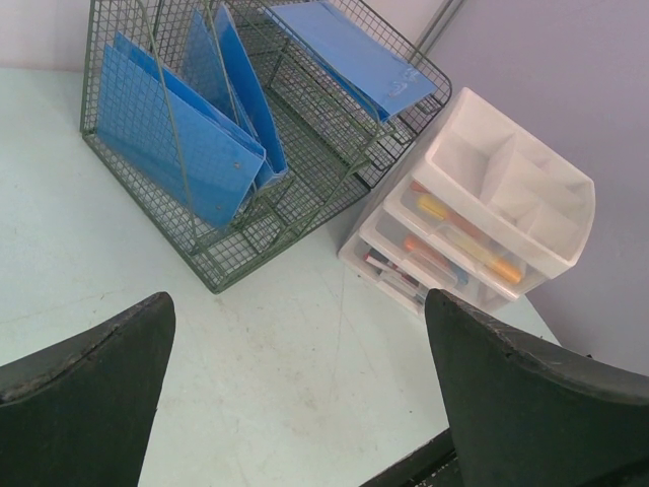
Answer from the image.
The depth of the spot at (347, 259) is 69 centimetres.
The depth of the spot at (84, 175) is 56 centimetres.
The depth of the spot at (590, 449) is 7 centimetres.
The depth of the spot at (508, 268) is 58 centimetres.
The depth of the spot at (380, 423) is 56 centimetres.
